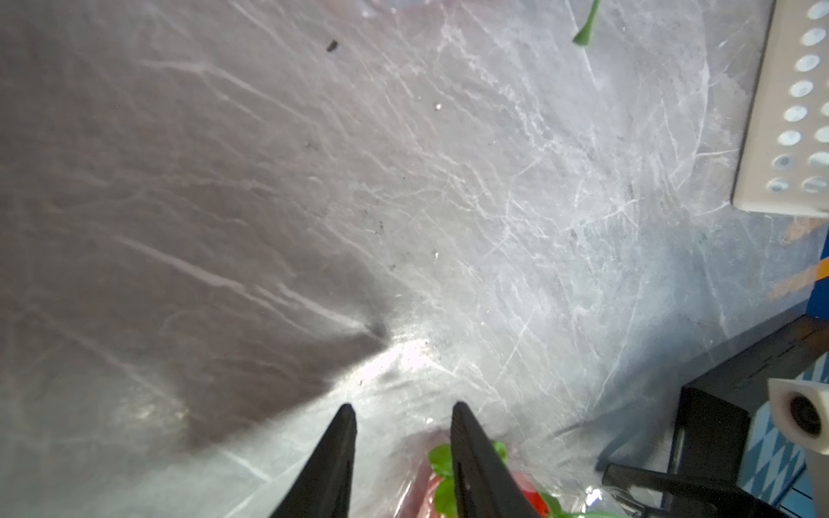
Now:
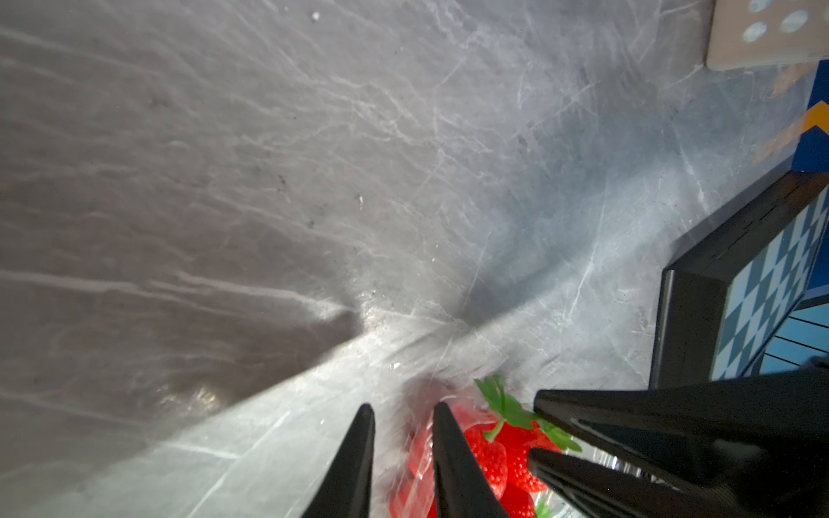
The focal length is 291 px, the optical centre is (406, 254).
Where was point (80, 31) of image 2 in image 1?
[278, 86]
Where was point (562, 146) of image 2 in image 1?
[605, 246]
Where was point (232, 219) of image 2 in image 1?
[334, 249]
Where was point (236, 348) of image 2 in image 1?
[302, 365]
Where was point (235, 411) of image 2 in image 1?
[282, 429]
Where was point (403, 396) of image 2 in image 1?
[427, 454]
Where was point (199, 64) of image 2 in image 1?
[349, 124]
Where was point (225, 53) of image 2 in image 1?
[369, 120]
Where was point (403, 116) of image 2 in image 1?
[484, 194]
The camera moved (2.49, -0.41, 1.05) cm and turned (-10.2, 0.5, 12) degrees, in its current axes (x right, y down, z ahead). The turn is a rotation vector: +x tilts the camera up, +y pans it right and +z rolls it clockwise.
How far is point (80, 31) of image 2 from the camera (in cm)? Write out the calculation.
In image 1: (278, 86)
Lens distortion: small, but non-square pixels can throw off triangulation
Estimated depth ≈ 6.5 cm
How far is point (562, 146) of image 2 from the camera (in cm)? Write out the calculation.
In image 1: (605, 246)
Lens distortion: small
With the camera's turn undone = (605, 246) rotated by (10.2, -0.5, -12) degrees = (596, 151)
Shift in x = 596 − 562 = 34 px
Pixels from centre = 596 − 406 = 190 px
Depth = (focal length × move right − pixels from centre × move ahead) ÷ shift = (291 × 2.49 − 190 × 1.05) ÷ 34 = (724.59 − 199.5) ÷ 34 = 525.09 ÷ 34 = 15.4 cm
